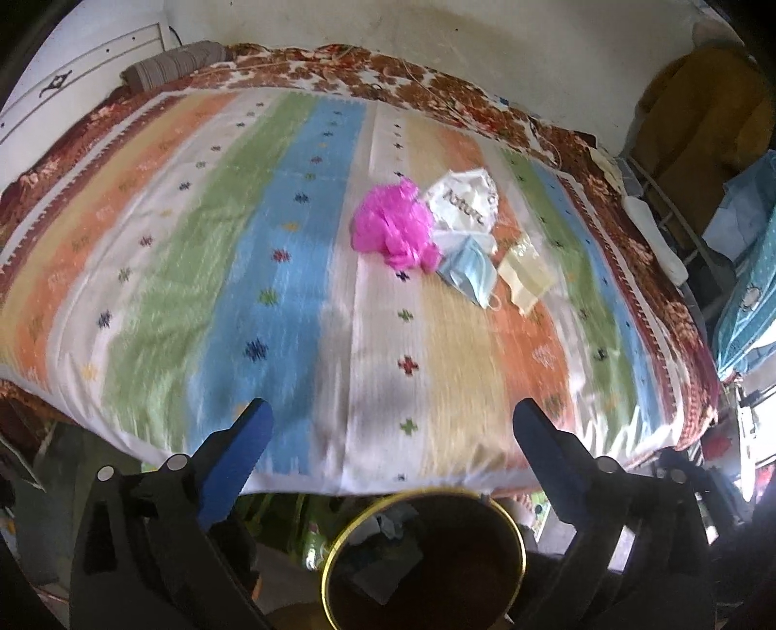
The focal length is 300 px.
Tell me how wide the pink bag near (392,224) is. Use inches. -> Something like 3.7 inches.
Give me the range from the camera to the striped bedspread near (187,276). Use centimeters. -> 27.1 centimeters, roughly.
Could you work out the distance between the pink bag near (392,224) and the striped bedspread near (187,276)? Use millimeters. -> roughly 241 millimeters
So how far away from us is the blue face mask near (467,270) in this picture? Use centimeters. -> About 34.4 centimeters from the camera.
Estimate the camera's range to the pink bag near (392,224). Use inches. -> Roughly 12.8 inches from the viewpoint.
